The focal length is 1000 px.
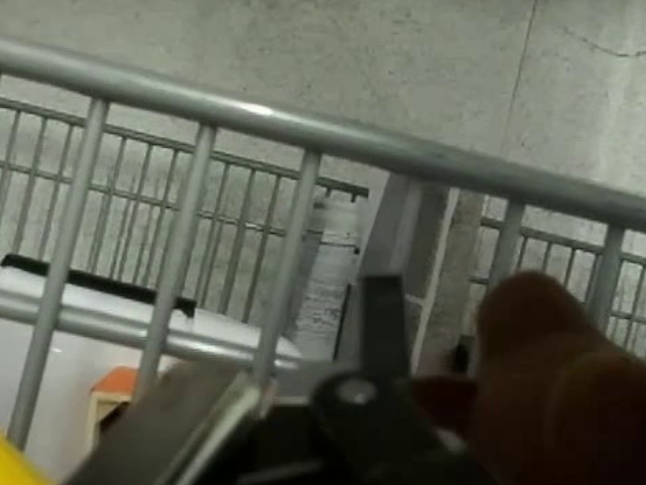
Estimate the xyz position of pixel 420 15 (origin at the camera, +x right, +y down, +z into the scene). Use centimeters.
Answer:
(9.1, -21.0, 92.1)

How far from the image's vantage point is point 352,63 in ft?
3.021

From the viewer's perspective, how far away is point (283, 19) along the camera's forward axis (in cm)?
91.8

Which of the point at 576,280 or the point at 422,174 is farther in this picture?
the point at 576,280

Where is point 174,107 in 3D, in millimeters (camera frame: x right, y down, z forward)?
(-27, -25, 185)

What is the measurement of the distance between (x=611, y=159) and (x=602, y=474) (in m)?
0.821

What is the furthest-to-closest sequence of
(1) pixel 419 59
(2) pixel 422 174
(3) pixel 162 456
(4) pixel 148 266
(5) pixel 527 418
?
(1) pixel 419 59, (4) pixel 148 266, (2) pixel 422 174, (5) pixel 527 418, (3) pixel 162 456

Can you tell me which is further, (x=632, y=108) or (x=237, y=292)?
(x=632, y=108)

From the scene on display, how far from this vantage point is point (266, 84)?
920 mm

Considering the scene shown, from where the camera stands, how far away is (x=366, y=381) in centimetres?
12.6

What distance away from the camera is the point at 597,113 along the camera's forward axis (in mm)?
928

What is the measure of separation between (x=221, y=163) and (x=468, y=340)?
0.243 meters

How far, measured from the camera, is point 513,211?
0.654 feet

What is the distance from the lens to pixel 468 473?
0.324 ft

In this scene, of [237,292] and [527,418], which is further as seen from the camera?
[237,292]

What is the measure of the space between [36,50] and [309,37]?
2.466 ft

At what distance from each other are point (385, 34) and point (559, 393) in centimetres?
79.8

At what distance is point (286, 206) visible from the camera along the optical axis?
2.640 ft

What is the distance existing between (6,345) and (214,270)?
0.235m

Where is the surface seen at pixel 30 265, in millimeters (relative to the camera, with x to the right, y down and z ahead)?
(-179, 14, 631)

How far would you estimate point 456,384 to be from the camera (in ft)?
0.613

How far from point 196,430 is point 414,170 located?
0.091 m

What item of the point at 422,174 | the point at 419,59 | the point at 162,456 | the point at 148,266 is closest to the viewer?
the point at 162,456
